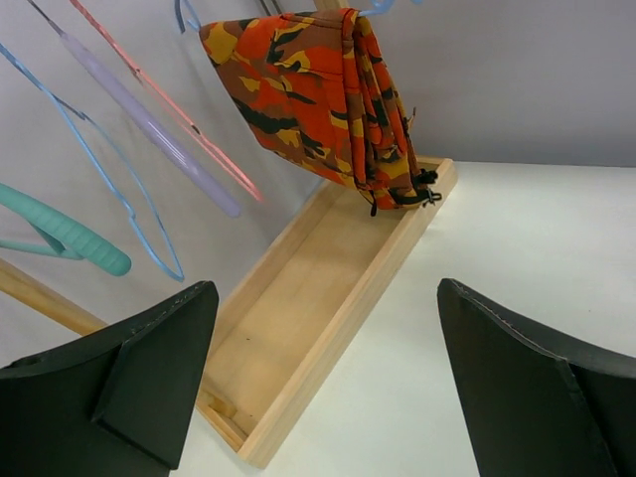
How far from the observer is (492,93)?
654 millimetres

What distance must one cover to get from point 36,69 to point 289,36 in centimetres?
33.5

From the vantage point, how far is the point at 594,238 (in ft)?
1.738

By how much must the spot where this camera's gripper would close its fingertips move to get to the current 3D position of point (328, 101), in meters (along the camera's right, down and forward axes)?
(0.006, -0.194, 0.345)

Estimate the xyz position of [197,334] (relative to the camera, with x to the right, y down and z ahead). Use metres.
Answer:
(-0.042, 0.031, 0.128)

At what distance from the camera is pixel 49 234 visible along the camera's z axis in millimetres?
236

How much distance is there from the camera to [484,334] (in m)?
0.104

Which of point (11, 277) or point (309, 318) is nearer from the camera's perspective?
point (11, 277)

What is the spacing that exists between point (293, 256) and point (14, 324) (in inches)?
17.45

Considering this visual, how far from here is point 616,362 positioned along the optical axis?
0.233 feet

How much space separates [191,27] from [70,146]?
27.7 centimetres

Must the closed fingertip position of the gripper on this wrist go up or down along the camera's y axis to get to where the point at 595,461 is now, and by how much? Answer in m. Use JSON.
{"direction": "down", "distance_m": 0.018}

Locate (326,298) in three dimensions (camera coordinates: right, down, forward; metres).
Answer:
(0.006, 0.101, 0.664)

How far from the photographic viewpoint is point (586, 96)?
577mm

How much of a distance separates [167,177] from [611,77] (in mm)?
688

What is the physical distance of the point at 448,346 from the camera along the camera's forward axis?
0.446ft

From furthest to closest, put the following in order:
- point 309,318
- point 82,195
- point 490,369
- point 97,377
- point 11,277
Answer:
point 309,318, point 82,195, point 11,277, point 490,369, point 97,377

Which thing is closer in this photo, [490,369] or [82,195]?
[490,369]

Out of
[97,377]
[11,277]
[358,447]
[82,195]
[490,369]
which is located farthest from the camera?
[82,195]

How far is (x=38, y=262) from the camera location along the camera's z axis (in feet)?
1.737

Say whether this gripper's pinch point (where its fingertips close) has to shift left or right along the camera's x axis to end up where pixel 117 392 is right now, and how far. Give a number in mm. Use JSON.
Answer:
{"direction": "left", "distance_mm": 44}

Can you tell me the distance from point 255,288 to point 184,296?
0.617m

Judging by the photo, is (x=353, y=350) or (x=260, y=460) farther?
(x=353, y=350)

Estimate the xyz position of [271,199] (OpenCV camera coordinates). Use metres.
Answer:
(-0.110, -0.085, 0.832)

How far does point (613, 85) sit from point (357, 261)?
18.10 inches

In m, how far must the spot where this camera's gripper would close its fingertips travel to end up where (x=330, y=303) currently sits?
0.510

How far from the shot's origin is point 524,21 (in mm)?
541
